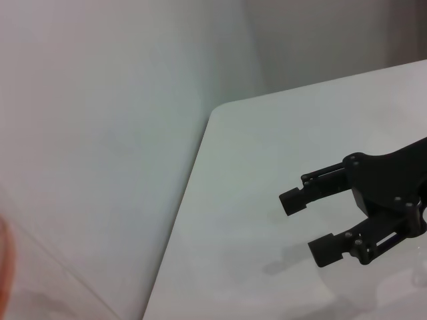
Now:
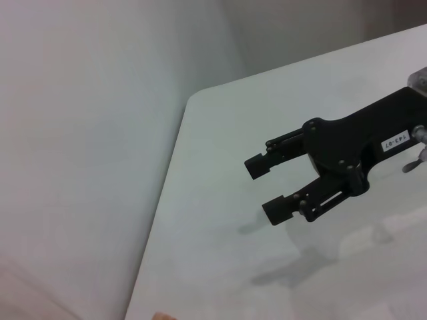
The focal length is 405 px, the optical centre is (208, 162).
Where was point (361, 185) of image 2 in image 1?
[419, 225]
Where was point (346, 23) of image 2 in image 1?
[369, 47]
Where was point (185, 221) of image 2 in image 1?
[211, 247]
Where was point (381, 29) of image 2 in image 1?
[405, 54]
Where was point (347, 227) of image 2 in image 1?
[390, 265]
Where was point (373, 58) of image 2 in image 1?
[409, 85]
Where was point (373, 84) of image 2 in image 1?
[410, 112]
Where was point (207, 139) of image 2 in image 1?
[233, 162]
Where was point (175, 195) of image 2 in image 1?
[199, 219]
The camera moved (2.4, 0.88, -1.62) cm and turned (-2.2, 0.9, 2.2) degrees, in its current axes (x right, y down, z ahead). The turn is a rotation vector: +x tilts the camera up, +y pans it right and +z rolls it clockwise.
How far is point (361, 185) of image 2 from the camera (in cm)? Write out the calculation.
Same point in image 1: (419, 225)
Lens distortion: small
With the camera's turn undone = (419, 225) rotated by (2.2, -0.9, -2.2) degrees = (412, 201)
Disparity in x = 412 - 361 = 51 px
Pixels from centre = 412 - 208 = 204 px
Depth = (focal length × move right - pixels from centre × move ahead) / disparity = (405 × 2.4 - 204 × (-1.62)) / 51 = (972 - (-330.48)) / 51 = 1302.48 / 51 = 25.5 cm
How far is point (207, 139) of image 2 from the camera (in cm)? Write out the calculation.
Same point in image 1: (233, 162)
Lens distortion: small
With the camera's turn undone = (233, 162) rotated by (2.2, -0.9, -2.2) degrees = (226, 146)
Disparity in x = 226 - 207 = 19 px
Pixels from centre = 226 - 208 = 18 px
Depth = (focal length × move right - pixels from centre × move ahead) / disparity = (405 × 2.4 - 18 × (-1.62)) / 19 = (972 - (-29.16)) / 19 = 1001.16 / 19 = 52.7 cm
